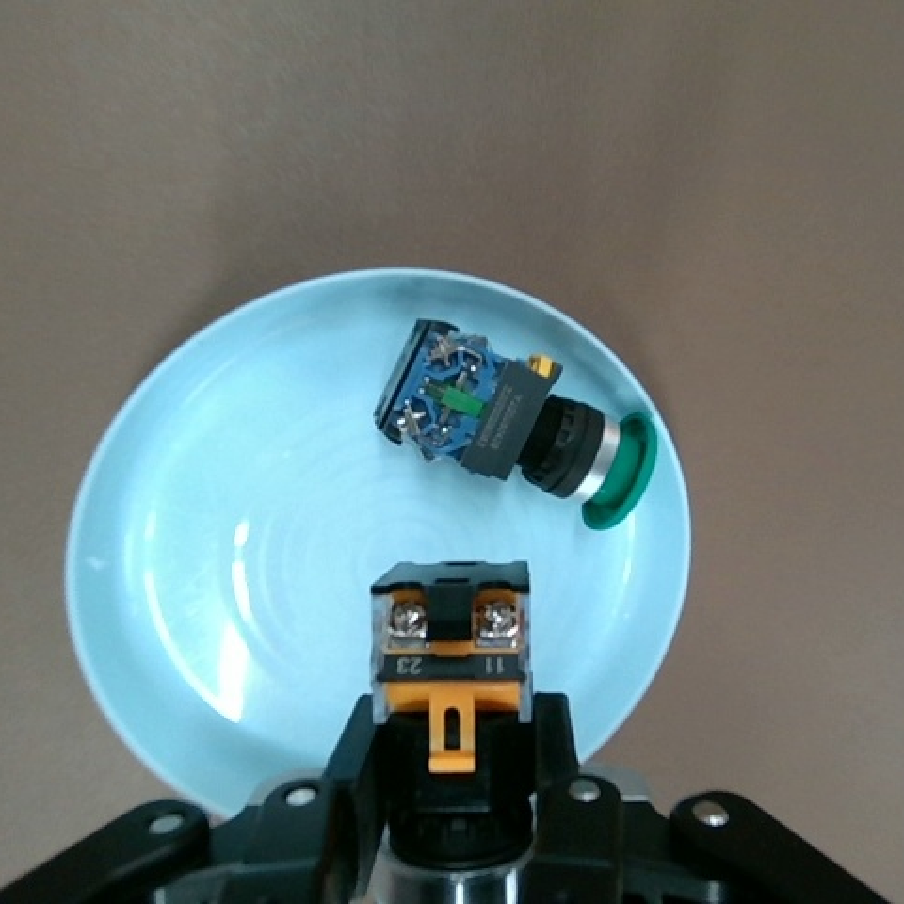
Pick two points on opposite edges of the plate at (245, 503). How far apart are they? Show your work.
Real span ≈ 18.0 cm
Opposite edges: (66, 579), (682, 481)
Apparent span = √((682 − 66)² + (579 − 481)²) = 624 px
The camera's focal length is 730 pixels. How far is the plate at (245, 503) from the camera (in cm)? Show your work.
Depth = focal length × real span / apparent span = 730 × 18.0 / 624 = 21.1 cm
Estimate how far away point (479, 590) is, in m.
0.142
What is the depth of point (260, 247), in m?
0.204
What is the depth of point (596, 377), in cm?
22.2
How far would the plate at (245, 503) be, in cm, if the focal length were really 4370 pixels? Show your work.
Depth = focal length × real span / apparent span = 4370 × 18.0 / 624 = 126.1 cm
